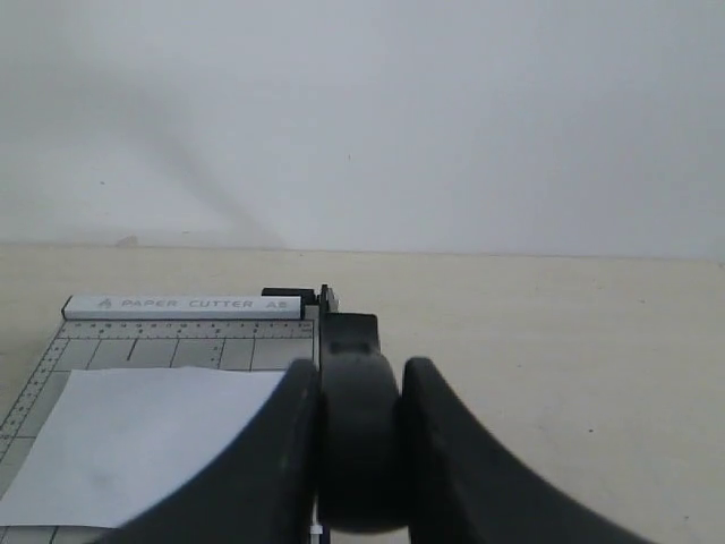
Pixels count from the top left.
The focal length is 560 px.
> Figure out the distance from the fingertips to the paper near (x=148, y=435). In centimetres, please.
Measured from the fingertips, the paper near (x=148, y=435) is 23.1 centimeters away.
